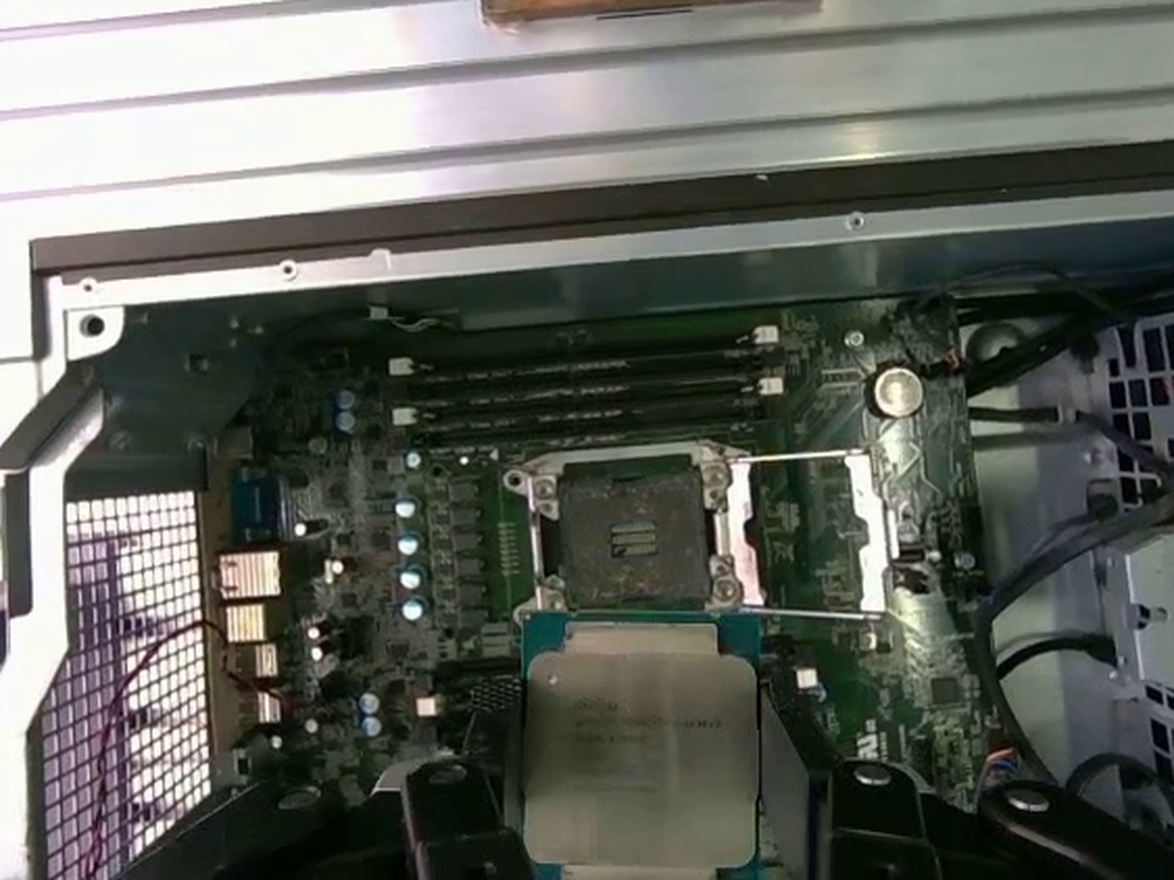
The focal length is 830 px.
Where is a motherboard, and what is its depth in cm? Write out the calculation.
Position in the image: (436, 484)
Opposite edges: (218, 572), (981, 552)
Size in the image = √((981 - 218)² + (572 - 552)²) = 763 px
Actual size ≈ 30.3 cm
Distance from the camera = focal length × actual size / size in the image = 830 × 30.3 / 763 = 33.0 cm
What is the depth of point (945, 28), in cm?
37.2
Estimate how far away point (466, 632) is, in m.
0.339
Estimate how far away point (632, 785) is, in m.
0.151
